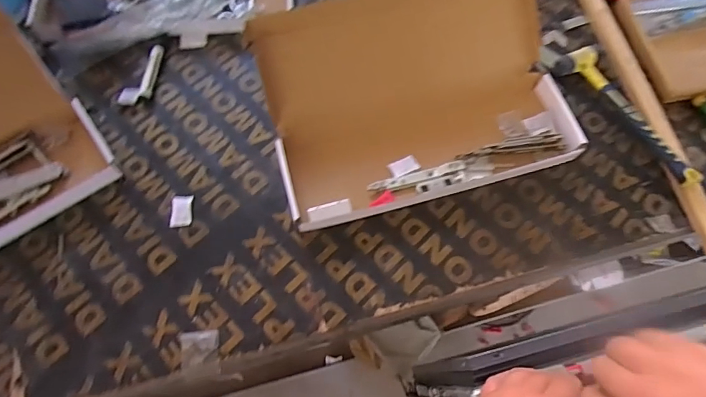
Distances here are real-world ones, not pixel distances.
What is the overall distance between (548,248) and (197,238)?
0.466 meters

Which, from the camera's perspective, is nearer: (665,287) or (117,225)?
(117,225)

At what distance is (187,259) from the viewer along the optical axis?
590 millimetres

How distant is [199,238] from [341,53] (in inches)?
12.33

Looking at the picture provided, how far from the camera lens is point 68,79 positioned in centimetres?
71.7

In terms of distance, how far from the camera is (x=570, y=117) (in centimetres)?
63.7

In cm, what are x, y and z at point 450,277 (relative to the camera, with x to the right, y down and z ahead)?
(12.5, 10.1, 57.6)

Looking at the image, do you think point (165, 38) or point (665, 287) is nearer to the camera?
point (165, 38)

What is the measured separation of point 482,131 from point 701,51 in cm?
42.3

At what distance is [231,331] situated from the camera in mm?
555

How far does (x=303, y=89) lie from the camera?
1.957ft

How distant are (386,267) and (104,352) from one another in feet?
1.194

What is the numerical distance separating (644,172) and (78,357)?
31.35 inches

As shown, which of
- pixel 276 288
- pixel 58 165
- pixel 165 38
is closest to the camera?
pixel 276 288

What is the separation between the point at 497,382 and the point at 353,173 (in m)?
0.309

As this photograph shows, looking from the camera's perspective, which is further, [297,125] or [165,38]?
[165,38]

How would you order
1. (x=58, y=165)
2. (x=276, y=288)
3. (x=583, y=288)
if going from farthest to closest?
1. (x=583, y=288)
2. (x=58, y=165)
3. (x=276, y=288)

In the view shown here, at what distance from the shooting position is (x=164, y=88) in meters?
0.702

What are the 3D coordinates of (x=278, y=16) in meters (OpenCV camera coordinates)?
(-0.096, -0.236, 0.582)

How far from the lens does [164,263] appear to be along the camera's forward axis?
1.931 ft

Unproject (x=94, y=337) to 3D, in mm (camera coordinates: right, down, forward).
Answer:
(-321, 173, 558)

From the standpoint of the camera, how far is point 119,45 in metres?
0.721

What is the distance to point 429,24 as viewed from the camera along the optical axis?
62.7cm
